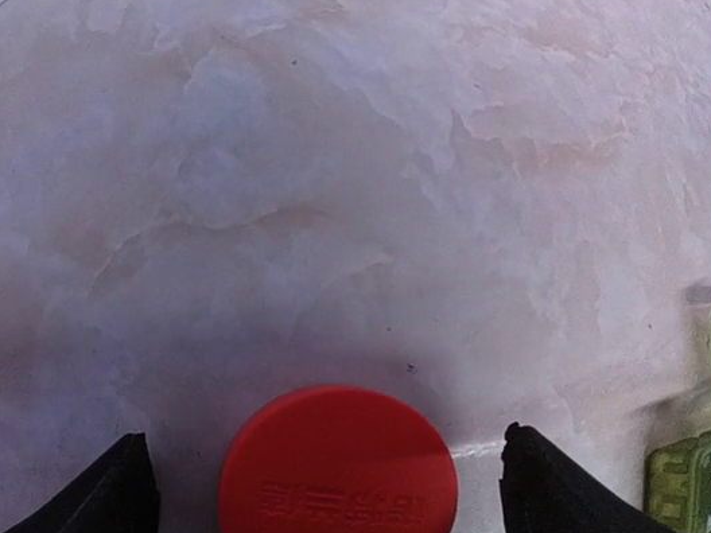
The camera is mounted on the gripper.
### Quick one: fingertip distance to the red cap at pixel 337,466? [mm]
7 mm

